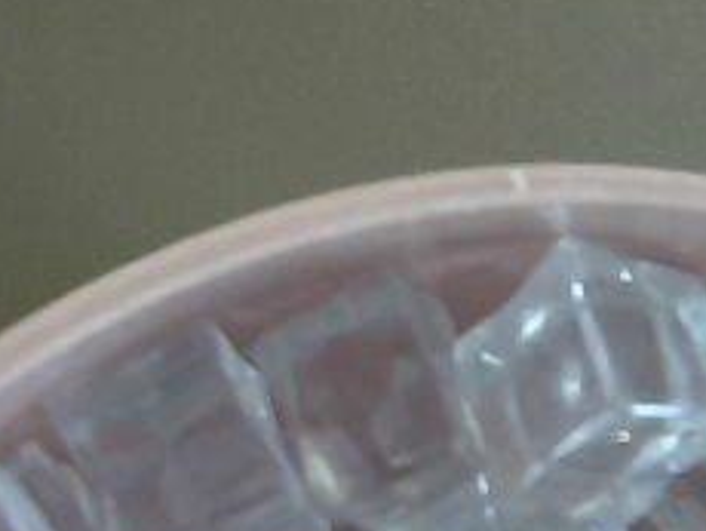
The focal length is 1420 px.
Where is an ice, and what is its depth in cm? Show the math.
Position in the image: (603, 391)
Edges: (525, 281), (667, 477)
Size in the image = sqrt((667 - 525)^2 + (477 - 281)^2) = 242 px
Real size: about 2.7 cm
Distance = focal length * real size / size in the image = 1420 * 2.7 / 242 = 15.8 cm
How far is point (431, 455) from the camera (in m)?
0.158
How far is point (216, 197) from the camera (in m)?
0.226
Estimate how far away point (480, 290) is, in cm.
15.6
